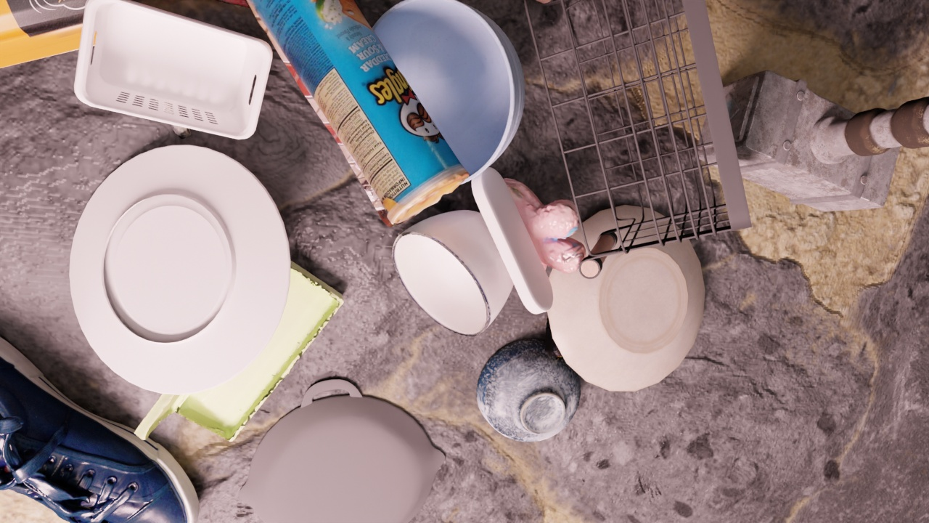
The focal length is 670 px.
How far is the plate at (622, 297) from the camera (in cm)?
66.6
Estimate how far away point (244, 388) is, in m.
0.585
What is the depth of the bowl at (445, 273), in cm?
61.0
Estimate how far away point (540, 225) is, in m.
0.595
